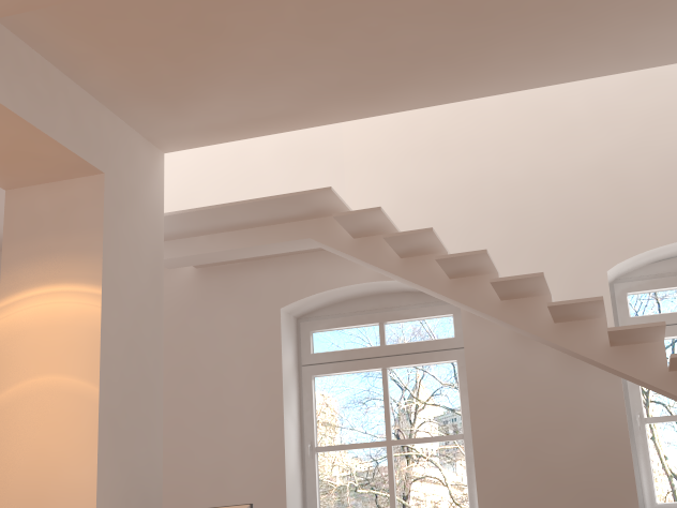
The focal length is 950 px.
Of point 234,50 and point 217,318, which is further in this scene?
point 217,318

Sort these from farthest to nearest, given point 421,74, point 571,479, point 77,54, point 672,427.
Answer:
point 672,427, point 571,479, point 421,74, point 77,54

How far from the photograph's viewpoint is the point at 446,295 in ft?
19.0

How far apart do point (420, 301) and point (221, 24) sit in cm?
295

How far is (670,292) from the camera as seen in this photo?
8.10 meters

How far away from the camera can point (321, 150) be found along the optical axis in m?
7.10

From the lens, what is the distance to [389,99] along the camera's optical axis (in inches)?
215

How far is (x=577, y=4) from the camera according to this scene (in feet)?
15.1

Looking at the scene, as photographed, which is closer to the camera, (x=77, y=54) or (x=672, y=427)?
(x=77, y=54)

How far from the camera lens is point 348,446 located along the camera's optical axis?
676 cm

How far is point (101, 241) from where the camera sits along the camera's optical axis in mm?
5164

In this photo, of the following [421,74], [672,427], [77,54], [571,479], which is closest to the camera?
[77,54]

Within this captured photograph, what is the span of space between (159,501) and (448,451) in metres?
3.55

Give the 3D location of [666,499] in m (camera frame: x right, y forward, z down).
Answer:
(2.68, 7.65, 2.00)

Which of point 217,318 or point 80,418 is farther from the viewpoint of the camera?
point 217,318

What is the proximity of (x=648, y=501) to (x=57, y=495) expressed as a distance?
3.65 metres

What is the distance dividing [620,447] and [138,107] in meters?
3.57

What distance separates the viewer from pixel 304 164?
7.11m

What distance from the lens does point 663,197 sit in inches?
246

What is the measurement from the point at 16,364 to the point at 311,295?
2.29 metres

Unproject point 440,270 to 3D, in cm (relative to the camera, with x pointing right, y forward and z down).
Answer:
(63, 586, 10)

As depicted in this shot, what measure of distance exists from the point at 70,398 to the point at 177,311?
7.10 ft

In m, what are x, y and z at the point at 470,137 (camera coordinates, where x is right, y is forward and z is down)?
(0.95, 6.77, -0.83)
